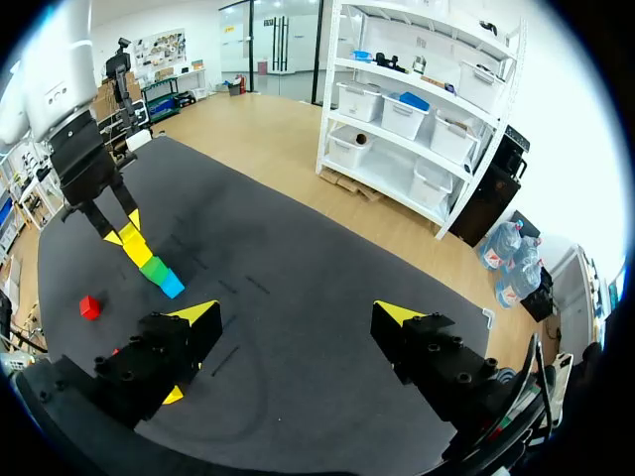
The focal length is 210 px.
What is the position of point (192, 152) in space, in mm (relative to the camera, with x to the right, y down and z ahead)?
(-342, -243, 545)

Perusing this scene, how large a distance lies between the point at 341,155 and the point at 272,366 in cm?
146.8

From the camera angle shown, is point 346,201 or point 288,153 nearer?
point 346,201

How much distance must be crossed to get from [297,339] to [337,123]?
174.9cm

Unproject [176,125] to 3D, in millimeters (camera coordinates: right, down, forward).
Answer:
(-1829, -1511, 2294)

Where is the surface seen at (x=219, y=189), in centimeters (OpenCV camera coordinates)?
(-18.8, -9.2, 43.3)

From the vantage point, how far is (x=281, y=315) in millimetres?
272

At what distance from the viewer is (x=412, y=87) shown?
110.5 centimetres

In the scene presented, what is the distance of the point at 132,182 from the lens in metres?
0.447

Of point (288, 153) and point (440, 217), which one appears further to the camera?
point (288, 153)

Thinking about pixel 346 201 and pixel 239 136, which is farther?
pixel 239 136

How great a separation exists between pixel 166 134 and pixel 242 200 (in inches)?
106.59

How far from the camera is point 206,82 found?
283.1 cm

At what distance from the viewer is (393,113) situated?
103.0 centimetres

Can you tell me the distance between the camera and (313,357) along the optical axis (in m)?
0.236

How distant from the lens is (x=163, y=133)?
2000 millimetres

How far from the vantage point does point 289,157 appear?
1823mm

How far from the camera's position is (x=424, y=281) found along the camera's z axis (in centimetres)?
31.3

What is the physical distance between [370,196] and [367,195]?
0.076 ft

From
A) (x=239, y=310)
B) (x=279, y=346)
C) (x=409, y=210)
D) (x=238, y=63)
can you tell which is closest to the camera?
(x=279, y=346)

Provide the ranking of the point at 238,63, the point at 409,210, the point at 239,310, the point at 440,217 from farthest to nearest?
1. the point at 238,63
2. the point at 409,210
3. the point at 440,217
4. the point at 239,310

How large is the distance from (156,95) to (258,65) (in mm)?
1847

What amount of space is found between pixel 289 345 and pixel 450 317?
0.267 m
